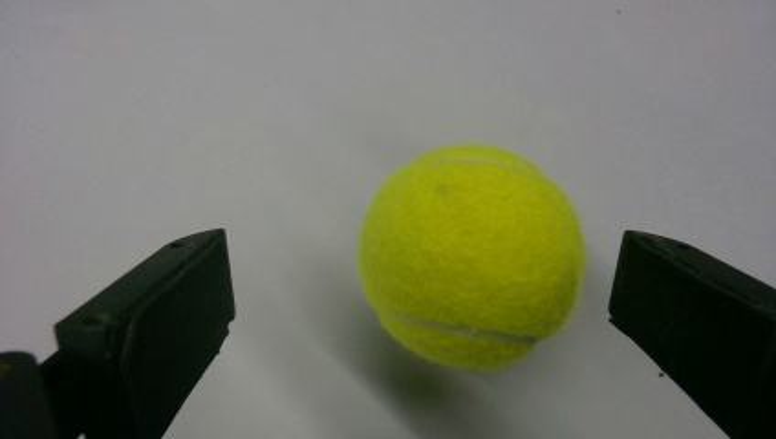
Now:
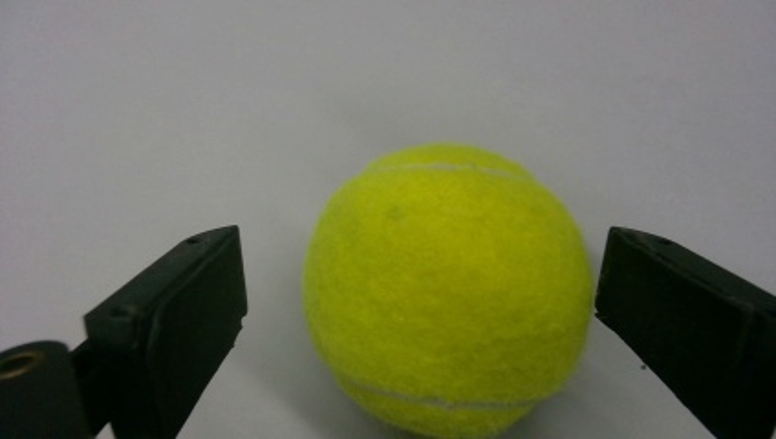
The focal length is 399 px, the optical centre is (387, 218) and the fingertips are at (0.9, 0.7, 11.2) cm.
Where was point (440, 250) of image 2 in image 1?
[476, 217]
